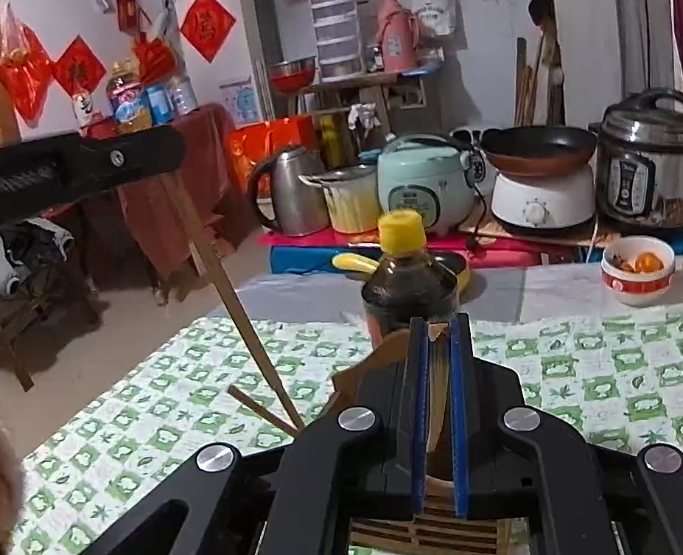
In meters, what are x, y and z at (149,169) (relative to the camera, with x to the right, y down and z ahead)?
(-0.075, -0.038, 0.159)

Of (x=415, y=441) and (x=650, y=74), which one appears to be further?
(x=650, y=74)

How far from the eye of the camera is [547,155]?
799 mm

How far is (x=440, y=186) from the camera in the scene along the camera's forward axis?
0.91 m

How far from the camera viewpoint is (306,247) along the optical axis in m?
1.10

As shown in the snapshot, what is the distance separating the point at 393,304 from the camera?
325mm

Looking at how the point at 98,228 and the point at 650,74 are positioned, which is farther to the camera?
the point at 98,228

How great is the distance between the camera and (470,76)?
2152 mm

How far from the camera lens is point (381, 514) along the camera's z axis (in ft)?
0.24

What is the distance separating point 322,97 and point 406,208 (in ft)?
5.24

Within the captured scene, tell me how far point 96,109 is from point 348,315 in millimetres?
1618

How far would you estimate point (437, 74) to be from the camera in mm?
2196

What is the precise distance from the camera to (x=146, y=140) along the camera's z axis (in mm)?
156

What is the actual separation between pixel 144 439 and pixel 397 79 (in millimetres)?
1892

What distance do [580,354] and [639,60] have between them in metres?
1.86

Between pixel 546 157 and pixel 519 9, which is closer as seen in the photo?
pixel 546 157

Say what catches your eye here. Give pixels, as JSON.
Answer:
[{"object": "wooden utensil", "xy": [437, 407]}]

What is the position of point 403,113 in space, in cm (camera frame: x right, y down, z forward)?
(28.9, -80.1, 211.3)
